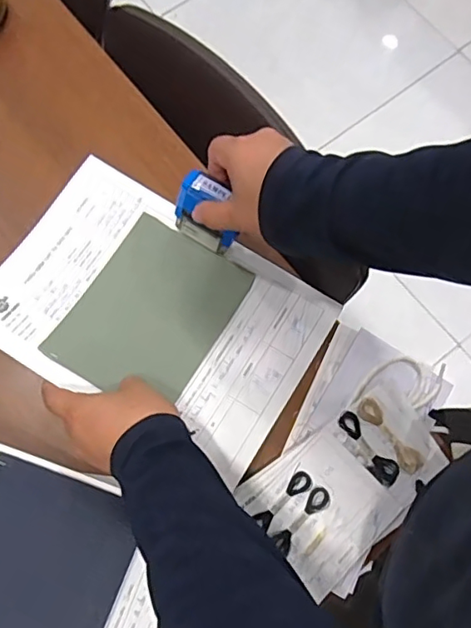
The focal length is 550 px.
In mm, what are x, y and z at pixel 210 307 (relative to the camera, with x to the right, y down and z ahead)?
(-25, -5, 524)

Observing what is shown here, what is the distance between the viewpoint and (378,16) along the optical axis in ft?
4.98

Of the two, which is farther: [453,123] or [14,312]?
[453,123]

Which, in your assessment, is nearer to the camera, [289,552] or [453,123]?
[289,552]

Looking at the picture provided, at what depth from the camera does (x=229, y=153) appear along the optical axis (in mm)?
439

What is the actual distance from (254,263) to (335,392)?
0.14m

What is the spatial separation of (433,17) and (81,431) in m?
1.56

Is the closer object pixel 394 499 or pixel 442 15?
pixel 394 499

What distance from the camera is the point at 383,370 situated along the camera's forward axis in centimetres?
49.7

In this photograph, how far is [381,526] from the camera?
0.46 meters

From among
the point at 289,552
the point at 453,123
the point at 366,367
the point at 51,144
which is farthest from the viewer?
the point at 453,123

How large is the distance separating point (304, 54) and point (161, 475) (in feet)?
4.76

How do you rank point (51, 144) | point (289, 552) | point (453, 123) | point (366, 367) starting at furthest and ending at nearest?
point (453, 123) > point (51, 144) > point (366, 367) > point (289, 552)

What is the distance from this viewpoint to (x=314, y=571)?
1.470 feet

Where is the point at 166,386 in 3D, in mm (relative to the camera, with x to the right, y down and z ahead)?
(-63, 65, 491)

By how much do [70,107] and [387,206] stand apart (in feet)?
1.22

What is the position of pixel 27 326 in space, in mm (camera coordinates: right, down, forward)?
(-191, 12, 499)

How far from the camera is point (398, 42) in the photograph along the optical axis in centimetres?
149.8

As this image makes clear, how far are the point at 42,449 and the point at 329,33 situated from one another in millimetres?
1435

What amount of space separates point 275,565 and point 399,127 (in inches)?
53.10

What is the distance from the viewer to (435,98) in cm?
144.8

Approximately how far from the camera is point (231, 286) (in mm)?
528

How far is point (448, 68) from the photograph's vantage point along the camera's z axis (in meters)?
1.48
